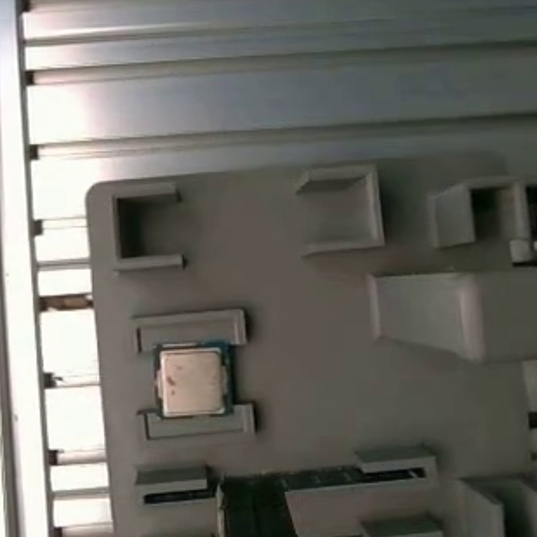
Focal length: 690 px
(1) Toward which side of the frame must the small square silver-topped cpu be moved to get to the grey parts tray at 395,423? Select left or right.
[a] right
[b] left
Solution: [a]
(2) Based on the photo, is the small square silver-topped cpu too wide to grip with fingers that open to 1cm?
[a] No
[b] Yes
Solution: [b]
